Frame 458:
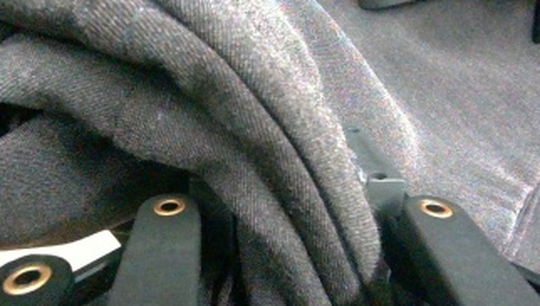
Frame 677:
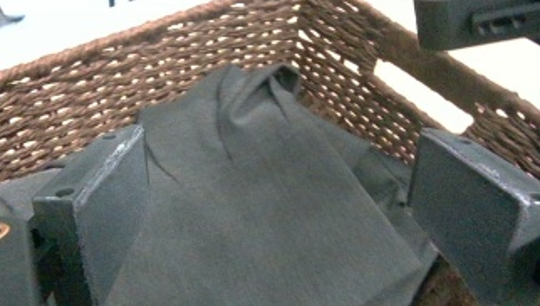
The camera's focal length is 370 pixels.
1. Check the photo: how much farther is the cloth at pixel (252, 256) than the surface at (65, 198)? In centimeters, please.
16.7
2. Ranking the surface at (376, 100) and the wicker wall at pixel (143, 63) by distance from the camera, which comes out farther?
surface at (376, 100)
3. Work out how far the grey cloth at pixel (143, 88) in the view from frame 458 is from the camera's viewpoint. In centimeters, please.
6.7
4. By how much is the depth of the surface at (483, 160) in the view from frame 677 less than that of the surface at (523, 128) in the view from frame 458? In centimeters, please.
5.4
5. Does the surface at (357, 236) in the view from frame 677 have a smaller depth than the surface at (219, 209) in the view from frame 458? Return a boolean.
false
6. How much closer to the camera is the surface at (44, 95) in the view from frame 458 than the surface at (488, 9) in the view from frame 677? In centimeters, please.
6.7
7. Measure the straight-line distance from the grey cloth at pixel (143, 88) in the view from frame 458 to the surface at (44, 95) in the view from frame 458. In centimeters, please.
1.8
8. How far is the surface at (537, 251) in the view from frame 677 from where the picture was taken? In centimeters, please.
7.3
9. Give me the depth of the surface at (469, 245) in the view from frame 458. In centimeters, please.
6.7
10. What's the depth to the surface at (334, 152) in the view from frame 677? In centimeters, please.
25.2
